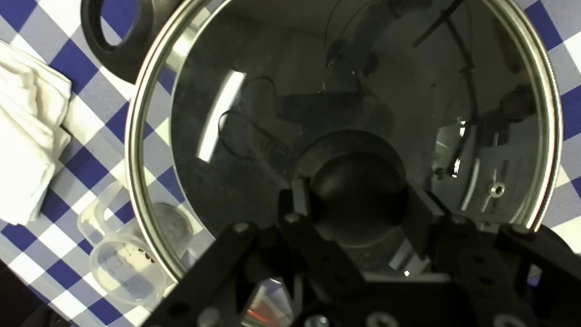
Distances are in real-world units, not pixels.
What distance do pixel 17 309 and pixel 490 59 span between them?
1.386 metres

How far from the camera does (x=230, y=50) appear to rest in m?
0.190

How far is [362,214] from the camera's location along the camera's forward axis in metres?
0.151

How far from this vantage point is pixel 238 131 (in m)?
0.200

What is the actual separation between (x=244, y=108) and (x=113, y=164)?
0.268m

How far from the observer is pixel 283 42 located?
0.189 meters

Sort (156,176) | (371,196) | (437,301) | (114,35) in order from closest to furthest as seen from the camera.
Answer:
(437,301), (371,196), (114,35), (156,176)

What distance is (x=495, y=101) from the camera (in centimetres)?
19.5

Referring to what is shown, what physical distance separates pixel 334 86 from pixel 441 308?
0.449 ft

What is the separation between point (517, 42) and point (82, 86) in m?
0.390

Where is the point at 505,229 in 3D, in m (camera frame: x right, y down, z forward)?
(0.076, 0.023, 0.119)

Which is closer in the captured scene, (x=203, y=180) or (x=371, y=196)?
(x=371, y=196)

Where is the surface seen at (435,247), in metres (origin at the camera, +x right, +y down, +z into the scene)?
(0.056, 0.032, 0.131)

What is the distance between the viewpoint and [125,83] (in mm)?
349

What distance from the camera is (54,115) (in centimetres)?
36.2

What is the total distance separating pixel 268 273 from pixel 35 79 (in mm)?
374

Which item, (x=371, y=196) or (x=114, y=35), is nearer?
(x=371, y=196)

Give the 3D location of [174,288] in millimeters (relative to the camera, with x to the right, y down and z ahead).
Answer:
(-31, 33, 90)

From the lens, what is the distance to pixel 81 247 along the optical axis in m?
0.456

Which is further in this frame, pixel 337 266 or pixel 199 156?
pixel 199 156

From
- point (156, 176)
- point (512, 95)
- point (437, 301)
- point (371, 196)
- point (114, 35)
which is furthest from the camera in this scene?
point (156, 176)

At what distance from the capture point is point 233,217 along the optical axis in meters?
0.213

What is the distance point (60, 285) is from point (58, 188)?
0.569 feet
